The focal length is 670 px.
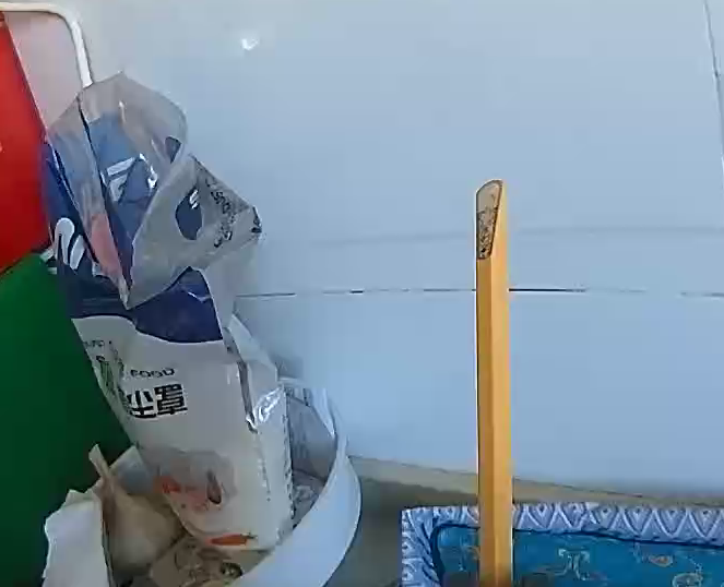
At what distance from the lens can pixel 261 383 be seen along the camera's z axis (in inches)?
11.99

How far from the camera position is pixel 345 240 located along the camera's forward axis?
0.353 metres

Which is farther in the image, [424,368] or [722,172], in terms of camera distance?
[424,368]

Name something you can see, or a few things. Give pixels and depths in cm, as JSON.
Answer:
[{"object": "yellow wooden chopstick", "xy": [493, 472], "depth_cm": 11.9}, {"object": "white tiled wall", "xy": [503, 36], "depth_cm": 25.2}, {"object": "printed bag", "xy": [208, 435], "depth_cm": 30.0}]

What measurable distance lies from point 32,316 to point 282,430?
222 millimetres

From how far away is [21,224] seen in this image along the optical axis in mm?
435

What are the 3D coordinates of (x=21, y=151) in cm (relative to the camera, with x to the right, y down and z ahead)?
(-24.5, -11.1, 43.3)

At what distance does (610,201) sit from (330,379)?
21.6cm

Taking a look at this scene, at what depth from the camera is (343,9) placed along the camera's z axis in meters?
0.284

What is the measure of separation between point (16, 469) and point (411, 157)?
1.057 feet

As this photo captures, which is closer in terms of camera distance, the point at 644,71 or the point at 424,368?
the point at 644,71

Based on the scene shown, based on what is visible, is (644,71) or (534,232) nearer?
(644,71)

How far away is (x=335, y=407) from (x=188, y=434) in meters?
0.141

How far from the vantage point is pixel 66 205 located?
0.270m

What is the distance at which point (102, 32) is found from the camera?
36.8 cm

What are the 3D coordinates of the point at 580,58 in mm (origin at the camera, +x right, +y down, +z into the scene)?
(79, -94, 240)

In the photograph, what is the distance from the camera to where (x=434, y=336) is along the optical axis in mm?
353

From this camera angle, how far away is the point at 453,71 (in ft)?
0.892
